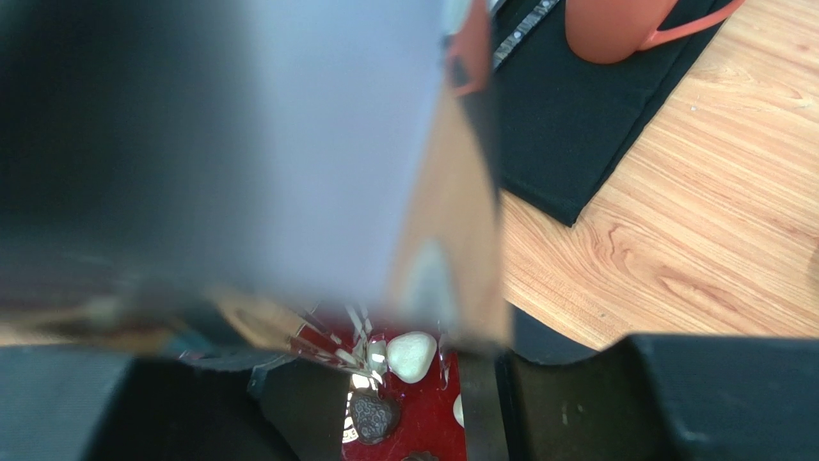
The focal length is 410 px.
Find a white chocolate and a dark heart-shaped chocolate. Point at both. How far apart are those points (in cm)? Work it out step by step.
White chocolate: pixel (411, 355), depth ≈ 25.9 cm
Dark heart-shaped chocolate: pixel (373, 415), depth ≈ 24.3 cm
Gap across the image ≈ 3.8 cm
Depth gap = 25.9 - 24.3 = 1.6 cm
Total distance = √(gap across the image² + depth gap²) = √(3.8² + 1.6²) = 4.1 cm
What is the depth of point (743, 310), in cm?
26.3
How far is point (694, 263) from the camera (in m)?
0.278
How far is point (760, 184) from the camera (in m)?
0.295
